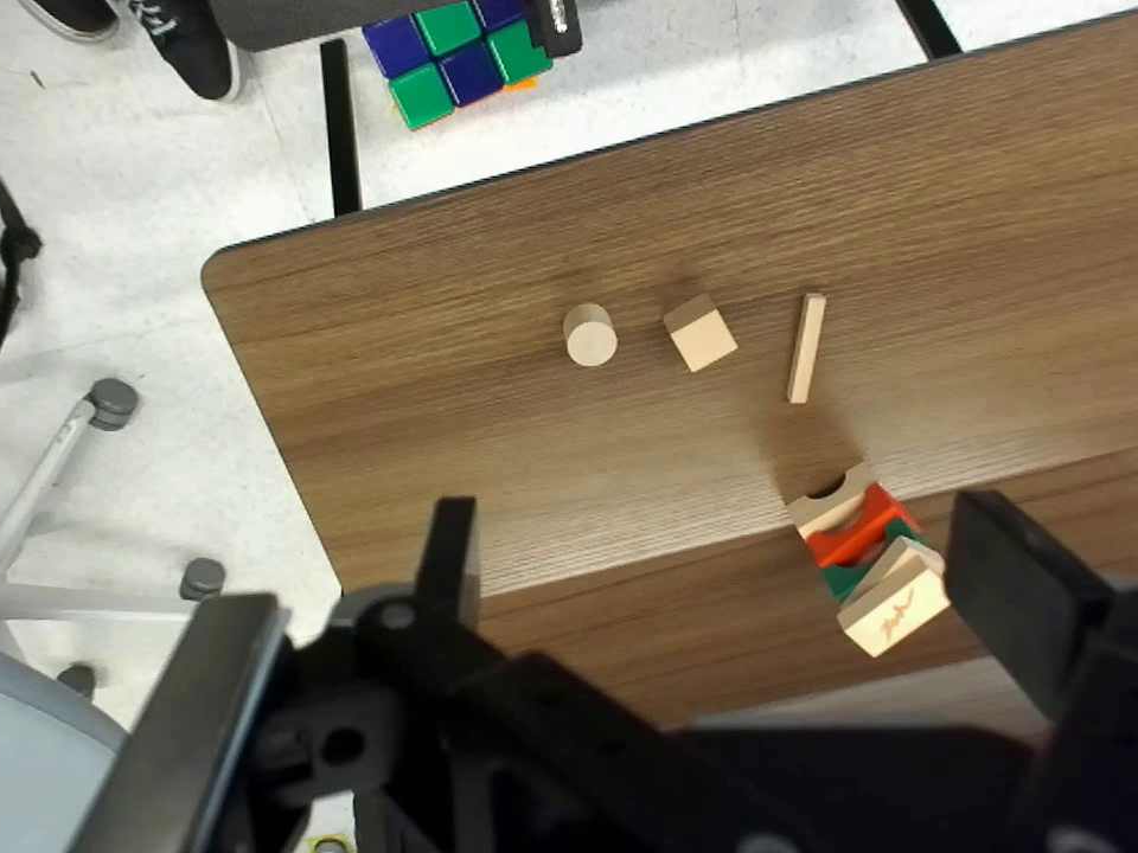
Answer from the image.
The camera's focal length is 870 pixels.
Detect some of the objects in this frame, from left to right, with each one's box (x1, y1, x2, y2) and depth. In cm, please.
1. green and blue cube: [364, 0, 552, 129], 96.2 cm
2. green block: [389, 63, 454, 129], 98.2 cm
3. green block: [487, 21, 552, 85], 96.0 cm
4. wooden cube block: [664, 295, 737, 372], 50.9 cm
5. wooden rectangular block: [787, 293, 826, 404], 54.0 cm
6. red block: [806, 483, 920, 567], 55.8 cm
7. green block: [823, 519, 921, 603], 55.2 cm
8. wooden cube block: [838, 537, 948, 656], 49.9 cm

